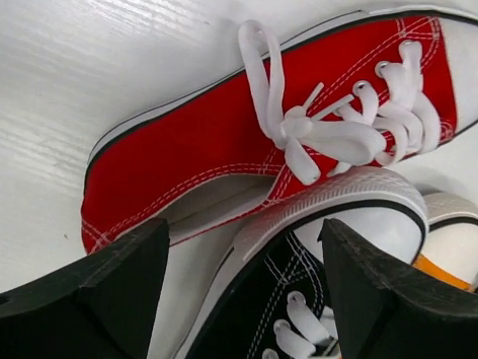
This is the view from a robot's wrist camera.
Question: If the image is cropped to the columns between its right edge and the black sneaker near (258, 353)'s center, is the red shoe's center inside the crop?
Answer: yes

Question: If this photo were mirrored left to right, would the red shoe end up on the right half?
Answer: no

